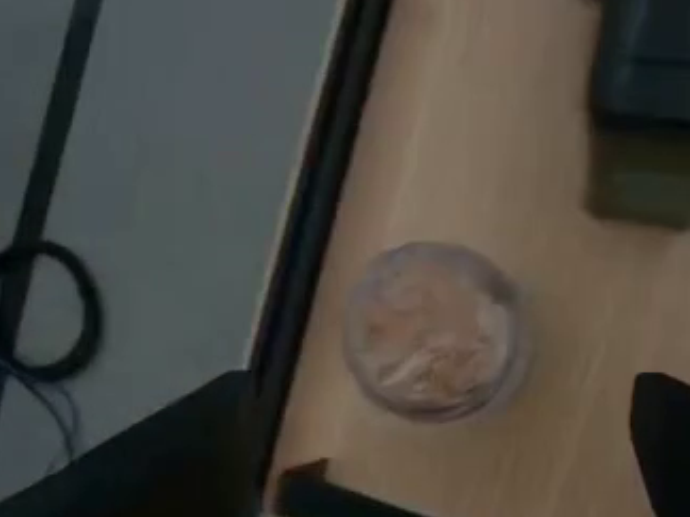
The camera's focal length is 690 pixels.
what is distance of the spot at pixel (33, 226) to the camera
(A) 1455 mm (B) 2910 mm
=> A
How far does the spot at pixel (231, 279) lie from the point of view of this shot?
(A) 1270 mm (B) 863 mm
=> A
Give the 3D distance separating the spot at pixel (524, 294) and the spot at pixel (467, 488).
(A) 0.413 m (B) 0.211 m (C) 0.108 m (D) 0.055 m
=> D
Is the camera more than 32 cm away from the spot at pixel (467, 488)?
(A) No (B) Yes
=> A
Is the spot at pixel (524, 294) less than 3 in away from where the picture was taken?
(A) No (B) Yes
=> A
